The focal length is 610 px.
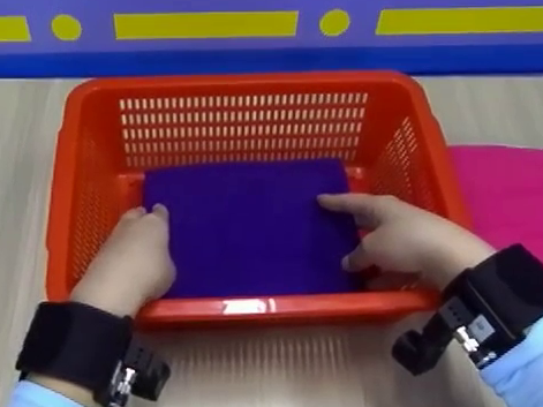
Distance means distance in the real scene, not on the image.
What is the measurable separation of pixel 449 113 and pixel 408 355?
1.318 ft

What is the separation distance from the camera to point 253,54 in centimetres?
79.4

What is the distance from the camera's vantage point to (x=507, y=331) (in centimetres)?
41.6

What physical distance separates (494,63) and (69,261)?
0.616m

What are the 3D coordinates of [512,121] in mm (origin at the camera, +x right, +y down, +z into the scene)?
(281, -94, 774)

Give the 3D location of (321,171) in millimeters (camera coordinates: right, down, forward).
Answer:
(46, -30, 615)

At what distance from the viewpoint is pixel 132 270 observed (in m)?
0.426

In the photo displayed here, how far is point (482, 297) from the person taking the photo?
425 millimetres

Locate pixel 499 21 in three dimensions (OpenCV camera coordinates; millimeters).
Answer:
(268, -214, 794)

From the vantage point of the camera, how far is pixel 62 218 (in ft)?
1.629

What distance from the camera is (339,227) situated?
0.575m

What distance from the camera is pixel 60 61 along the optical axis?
759 mm

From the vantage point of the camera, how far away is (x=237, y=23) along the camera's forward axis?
75.3cm

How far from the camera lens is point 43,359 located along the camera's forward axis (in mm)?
376
